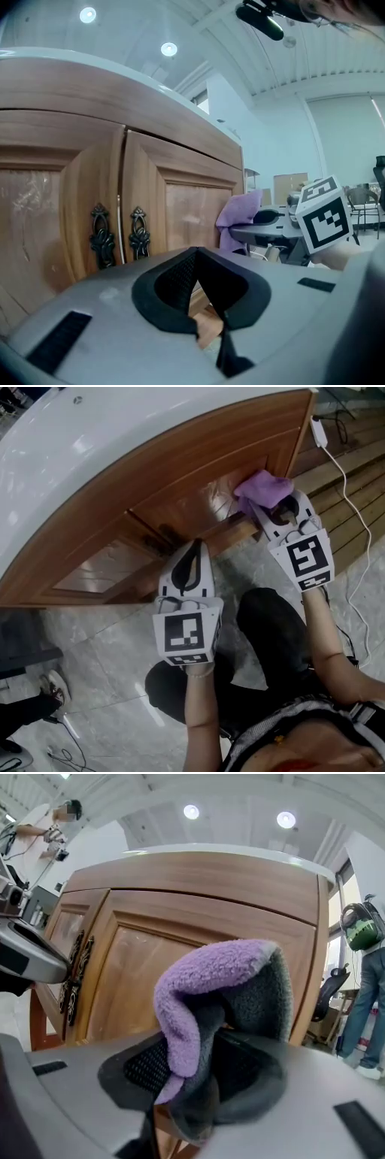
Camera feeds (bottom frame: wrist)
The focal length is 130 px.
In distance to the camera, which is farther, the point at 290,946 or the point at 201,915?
the point at 201,915

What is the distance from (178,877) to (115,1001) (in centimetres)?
16.3

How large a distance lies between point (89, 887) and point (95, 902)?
0.229 feet

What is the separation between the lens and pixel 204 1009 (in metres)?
0.09

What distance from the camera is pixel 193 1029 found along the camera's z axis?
0.239 ft

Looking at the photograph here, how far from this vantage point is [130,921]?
14.5 cm

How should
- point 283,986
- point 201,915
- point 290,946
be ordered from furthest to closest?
1. point 201,915
2. point 290,946
3. point 283,986

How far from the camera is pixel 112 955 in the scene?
0.492ft

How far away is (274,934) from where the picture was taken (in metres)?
0.10

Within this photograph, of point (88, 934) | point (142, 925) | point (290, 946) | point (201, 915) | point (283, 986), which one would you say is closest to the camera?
point (283, 986)

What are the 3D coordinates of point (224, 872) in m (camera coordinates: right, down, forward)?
(0.034, -0.101, 0.117)

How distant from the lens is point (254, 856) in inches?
4.38

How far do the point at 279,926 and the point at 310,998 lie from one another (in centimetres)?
6.6

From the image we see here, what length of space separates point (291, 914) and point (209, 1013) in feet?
0.36

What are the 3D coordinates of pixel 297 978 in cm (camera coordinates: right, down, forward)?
(8.5, 1.1, 8.7)

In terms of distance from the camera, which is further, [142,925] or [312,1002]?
[142,925]

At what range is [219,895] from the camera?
0.12 meters

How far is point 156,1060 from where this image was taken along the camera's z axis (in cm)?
6.9

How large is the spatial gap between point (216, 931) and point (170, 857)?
5.15 inches

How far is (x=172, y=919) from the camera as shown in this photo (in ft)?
0.41

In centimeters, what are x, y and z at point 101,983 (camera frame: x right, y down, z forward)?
(-12.0, 2.2, 14.9)

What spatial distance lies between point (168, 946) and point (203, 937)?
0.04 metres

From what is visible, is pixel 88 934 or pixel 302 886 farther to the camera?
pixel 88 934
